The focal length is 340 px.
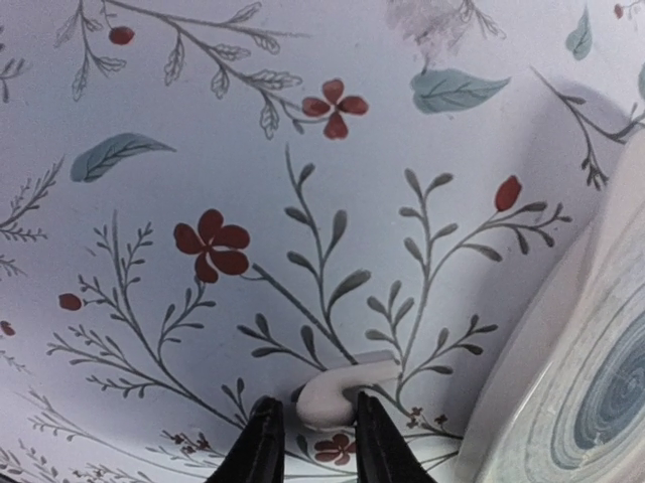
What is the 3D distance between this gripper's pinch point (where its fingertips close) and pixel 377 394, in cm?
1.8

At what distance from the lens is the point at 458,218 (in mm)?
88

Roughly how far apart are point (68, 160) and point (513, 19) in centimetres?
13.6

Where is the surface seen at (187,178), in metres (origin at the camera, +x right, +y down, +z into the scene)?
(-0.033, -0.014, 0.080)

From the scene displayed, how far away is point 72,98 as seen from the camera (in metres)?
0.073

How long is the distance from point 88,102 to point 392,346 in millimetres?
109

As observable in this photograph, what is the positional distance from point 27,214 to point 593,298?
17.8 centimetres

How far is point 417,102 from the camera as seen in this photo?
0.081m

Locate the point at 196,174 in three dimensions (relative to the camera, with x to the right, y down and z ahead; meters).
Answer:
(-0.031, -0.015, 0.080)

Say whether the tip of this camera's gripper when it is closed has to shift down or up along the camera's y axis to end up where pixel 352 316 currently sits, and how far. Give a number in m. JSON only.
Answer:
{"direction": "up", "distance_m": 0.030}

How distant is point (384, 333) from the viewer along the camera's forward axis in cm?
9.2

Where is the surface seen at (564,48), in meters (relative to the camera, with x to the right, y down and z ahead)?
(0.080, -0.061, 0.081)

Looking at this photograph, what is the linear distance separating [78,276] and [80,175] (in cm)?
2.9

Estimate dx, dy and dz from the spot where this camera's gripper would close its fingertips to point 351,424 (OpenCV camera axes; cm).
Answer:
(0.9, 0.5, 0.0)

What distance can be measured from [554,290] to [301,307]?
68mm

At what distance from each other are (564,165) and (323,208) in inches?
3.06

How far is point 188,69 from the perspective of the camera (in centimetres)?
7.5

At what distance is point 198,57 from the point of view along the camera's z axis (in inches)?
2.95

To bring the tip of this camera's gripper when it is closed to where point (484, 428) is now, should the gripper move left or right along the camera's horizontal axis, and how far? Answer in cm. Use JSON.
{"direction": "right", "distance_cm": 4.8}

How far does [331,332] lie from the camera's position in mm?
91

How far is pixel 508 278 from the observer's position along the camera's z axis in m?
0.092

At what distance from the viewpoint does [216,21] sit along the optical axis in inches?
2.90
